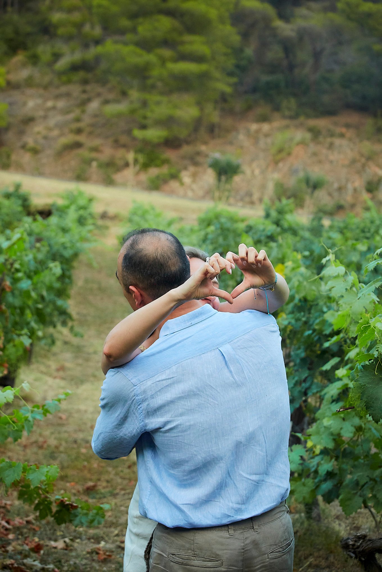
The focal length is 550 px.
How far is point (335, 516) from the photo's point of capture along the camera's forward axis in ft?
10.9

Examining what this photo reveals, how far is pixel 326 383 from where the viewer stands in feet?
9.82

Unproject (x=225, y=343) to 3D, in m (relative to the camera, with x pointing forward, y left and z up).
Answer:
(1.30, -0.08, -0.14)

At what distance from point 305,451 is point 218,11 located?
46.3 m

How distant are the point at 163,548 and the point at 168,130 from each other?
40558 millimetres

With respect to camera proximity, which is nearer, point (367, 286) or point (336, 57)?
point (367, 286)

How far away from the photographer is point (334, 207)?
3278cm

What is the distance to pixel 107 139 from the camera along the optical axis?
132ft

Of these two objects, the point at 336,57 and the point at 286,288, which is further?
the point at 336,57

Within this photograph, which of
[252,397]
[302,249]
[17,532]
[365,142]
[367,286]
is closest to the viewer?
[252,397]

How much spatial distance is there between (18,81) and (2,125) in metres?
5.93

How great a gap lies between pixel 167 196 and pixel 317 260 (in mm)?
25688

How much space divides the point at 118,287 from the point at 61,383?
5628 mm

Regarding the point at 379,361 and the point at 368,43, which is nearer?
the point at 379,361

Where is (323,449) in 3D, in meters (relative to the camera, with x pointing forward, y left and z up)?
(2.53, -0.61, -0.76)

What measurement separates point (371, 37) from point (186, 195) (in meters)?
19.3

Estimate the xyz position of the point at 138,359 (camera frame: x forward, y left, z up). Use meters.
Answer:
(1.27, 0.12, -0.17)

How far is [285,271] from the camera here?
306 cm

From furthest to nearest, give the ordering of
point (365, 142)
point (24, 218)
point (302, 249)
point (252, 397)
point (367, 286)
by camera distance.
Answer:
point (365, 142) > point (24, 218) > point (302, 249) > point (367, 286) > point (252, 397)

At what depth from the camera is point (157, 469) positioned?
4.28 feet

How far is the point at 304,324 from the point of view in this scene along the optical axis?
10.0 feet

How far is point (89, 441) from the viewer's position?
466 centimetres

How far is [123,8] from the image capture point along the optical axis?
141 feet
